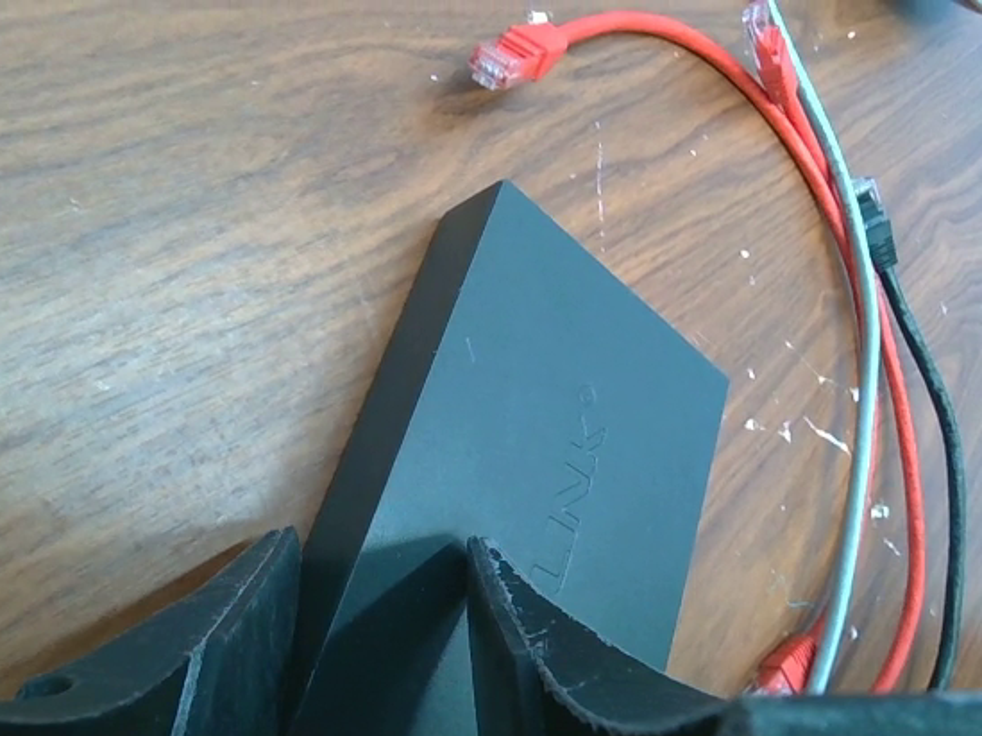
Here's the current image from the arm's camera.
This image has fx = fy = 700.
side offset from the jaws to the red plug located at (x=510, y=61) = Right by 3.1 centimetres
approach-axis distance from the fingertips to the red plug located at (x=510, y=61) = 10.4 centimetres
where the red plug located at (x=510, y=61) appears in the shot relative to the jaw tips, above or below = Above
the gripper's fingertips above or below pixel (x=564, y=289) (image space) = Below
